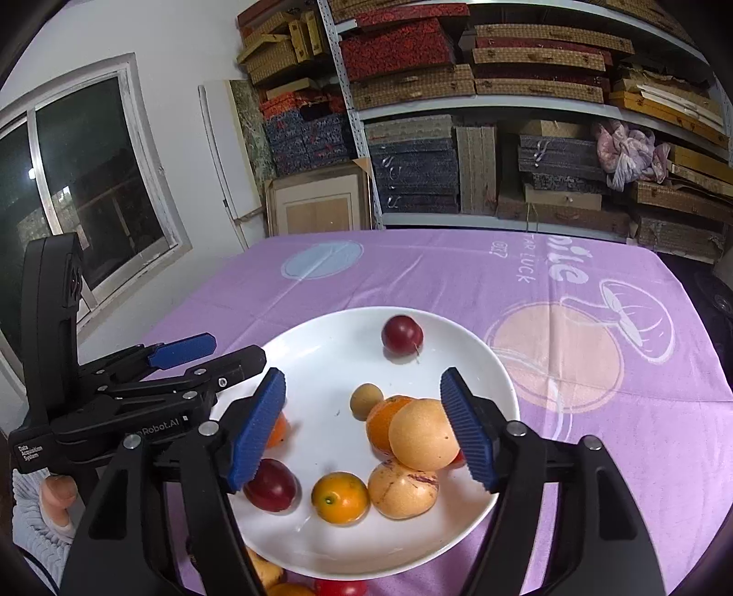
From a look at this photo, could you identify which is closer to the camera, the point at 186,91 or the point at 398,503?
the point at 398,503

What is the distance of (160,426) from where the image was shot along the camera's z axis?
0.290ft

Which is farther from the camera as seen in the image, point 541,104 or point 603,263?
point 541,104

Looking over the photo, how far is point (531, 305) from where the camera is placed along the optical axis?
30.4 centimetres

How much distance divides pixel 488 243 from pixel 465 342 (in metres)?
0.28

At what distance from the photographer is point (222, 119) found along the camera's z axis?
3.750ft

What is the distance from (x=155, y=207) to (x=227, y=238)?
17.68 inches

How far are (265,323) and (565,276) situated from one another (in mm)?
445

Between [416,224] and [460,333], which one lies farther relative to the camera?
[416,224]

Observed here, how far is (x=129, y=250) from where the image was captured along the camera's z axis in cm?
101.4

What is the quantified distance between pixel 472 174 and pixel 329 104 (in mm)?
890

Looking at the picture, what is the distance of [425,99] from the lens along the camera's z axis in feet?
2.95

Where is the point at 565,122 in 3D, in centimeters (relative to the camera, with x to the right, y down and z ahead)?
(83.2, -73.7, 74.8)

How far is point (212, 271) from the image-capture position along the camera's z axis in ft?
4.38

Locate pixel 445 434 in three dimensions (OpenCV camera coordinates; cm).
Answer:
(4.6, 7.3, 14.0)

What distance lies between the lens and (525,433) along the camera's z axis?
0.205 feet

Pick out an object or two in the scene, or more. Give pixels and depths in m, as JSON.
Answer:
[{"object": "speckled yellow fruit", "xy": [402, 488], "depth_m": 0.139}, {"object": "round tan fruit", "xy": [424, 433], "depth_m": 0.141}, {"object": "small orange", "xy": [340, 497], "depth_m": 0.140}]

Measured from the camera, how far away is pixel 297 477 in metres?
0.19
